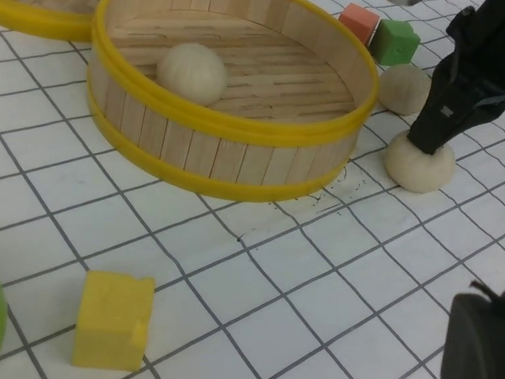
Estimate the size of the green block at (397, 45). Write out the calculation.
True size ≈ 4.6 cm
Edges: (374, 34), (414, 53)
Size in the image = √((414 - 374)² + (53 - 34)²) = 44 px
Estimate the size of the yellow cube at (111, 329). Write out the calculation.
True size ≈ 4.7 cm
Edges: (106, 368), (120, 274)
Size in the image = √((120 - 106)² + (368 - 274)²) = 95 px
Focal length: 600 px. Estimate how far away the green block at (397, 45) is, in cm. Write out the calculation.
Depth = focal length × true size / size in the image = 600 × 4.6 / 44 = 62.7 cm
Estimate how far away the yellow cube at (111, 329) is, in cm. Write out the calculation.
Depth = focal length × true size / size in the image = 600 × 4.7 / 95 = 29.7 cm
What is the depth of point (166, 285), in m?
0.355
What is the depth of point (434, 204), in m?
0.486
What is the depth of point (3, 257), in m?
0.339
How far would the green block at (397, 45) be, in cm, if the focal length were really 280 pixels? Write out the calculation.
Depth = focal length × true size / size in the image = 280 × 4.6 / 44 = 29.3 cm
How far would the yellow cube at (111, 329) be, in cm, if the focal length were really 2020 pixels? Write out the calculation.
Depth = focal length × true size / size in the image = 2020 × 4.7 / 95 = 99.9 cm
